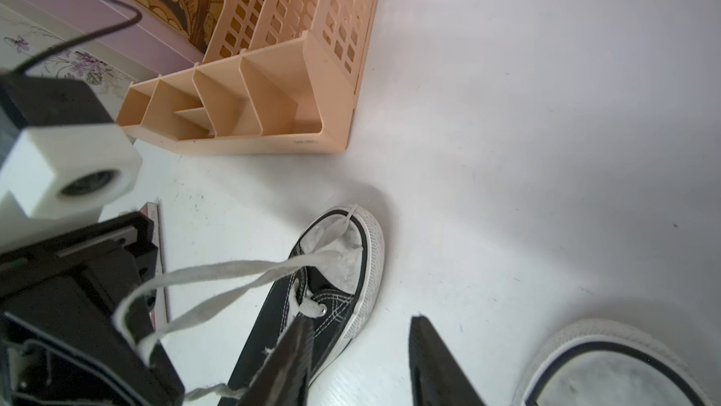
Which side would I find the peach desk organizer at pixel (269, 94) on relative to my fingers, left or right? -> left
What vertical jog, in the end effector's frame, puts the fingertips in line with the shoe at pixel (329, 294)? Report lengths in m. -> 0.079 down
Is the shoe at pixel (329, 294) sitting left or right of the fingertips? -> left
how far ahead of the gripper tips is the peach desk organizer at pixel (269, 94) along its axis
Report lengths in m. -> 0.245
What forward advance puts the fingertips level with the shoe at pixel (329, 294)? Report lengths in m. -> 0.085
